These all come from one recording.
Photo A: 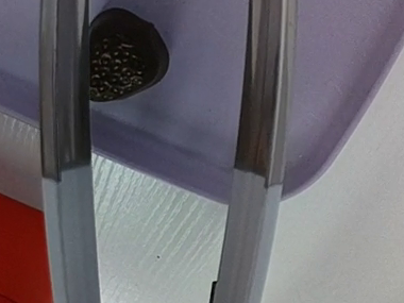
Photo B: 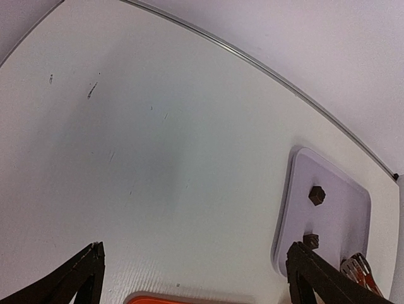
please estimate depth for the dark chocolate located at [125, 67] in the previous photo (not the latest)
The camera is 11 centimetres from the dark chocolate located at [125, 67] in the previous photo (not the latest).
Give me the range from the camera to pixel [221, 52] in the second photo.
Close to 35 centimetres.
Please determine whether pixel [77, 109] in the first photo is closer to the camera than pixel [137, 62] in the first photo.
Yes
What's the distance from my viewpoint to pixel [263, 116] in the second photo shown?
It's roughly 34 centimetres from the lens.
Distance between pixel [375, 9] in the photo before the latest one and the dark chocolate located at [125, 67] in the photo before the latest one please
Just about 9 centimetres.
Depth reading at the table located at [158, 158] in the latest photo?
Roughly 25 centimetres from the viewpoint.
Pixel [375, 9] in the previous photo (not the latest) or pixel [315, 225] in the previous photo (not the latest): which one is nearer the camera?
Going with pixel [375, 9] in the previous photo (not the latest).
